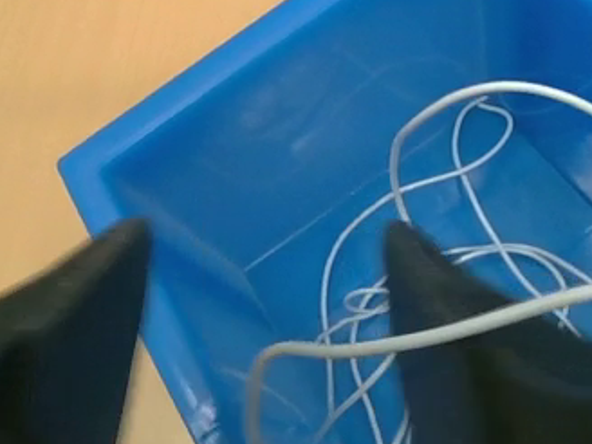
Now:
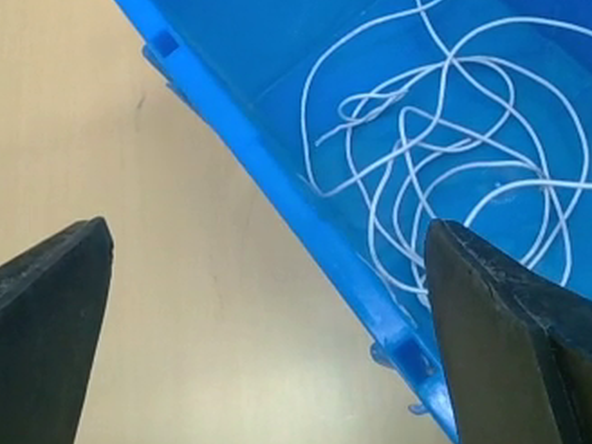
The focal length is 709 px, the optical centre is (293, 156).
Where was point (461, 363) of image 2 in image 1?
on the gripper
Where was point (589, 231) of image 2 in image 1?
out of view
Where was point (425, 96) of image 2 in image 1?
hidden
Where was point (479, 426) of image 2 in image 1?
on the gripper
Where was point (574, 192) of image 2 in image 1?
out of view
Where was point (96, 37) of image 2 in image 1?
[76, 113]
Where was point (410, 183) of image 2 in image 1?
hidden
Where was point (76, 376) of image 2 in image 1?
on the gripper
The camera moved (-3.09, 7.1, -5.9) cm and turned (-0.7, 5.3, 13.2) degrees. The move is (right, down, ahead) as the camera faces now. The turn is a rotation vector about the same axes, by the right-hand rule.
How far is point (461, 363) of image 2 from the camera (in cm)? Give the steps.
Same point in image 1: it moves with the camera, so can't triangulate
Estimated depth: about 12.6 cm
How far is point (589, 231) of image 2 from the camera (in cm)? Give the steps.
Same point in image 1: out of view, so can't triangulate
Estimated depth: about 28.7 cm
